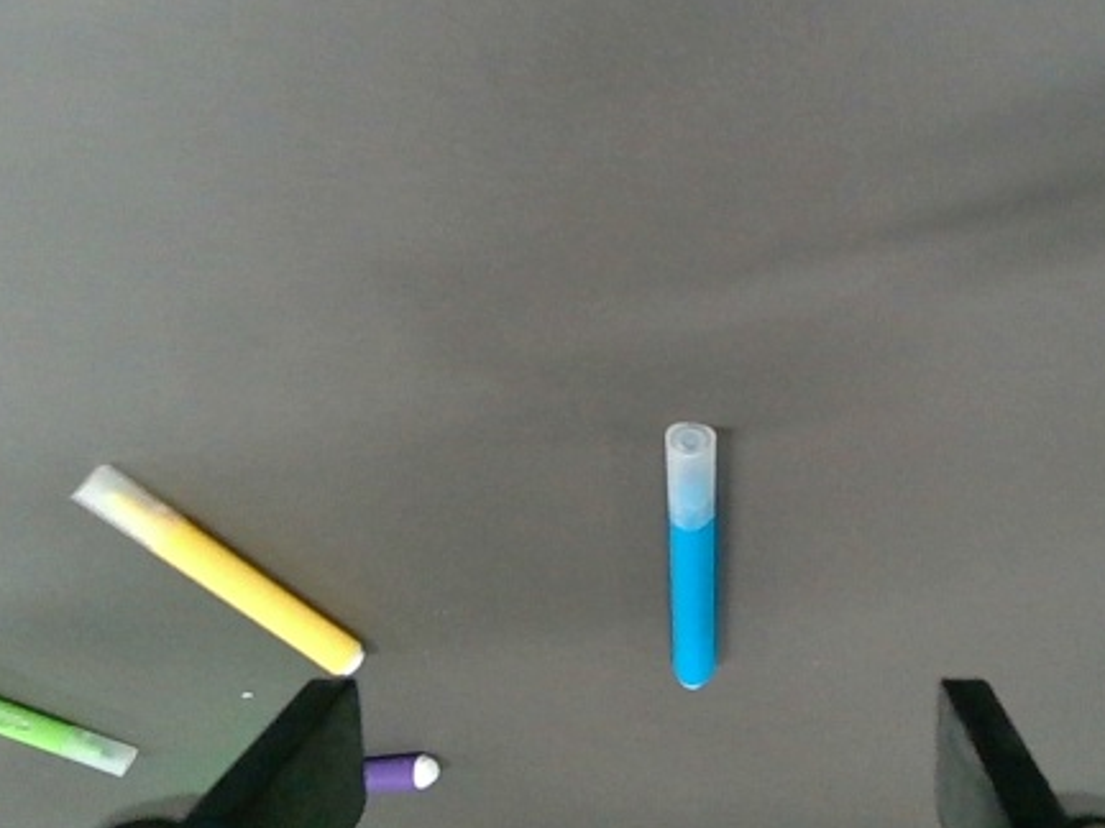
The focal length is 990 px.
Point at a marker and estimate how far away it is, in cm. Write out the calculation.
Position in the image: (152, 522)
Endpoints: (87, 479), (360, 664)
Apparent size = √((360 - 87)² + (664 - 479)²) = 330 px
Actual size ≈ 13.0 cm
Distance = focal length × actual size / apparent size = 990 × 13.0 / 330 = 39.0 cm
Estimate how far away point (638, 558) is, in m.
0.353
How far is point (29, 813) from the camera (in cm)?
62.8
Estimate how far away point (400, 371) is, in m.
0.310
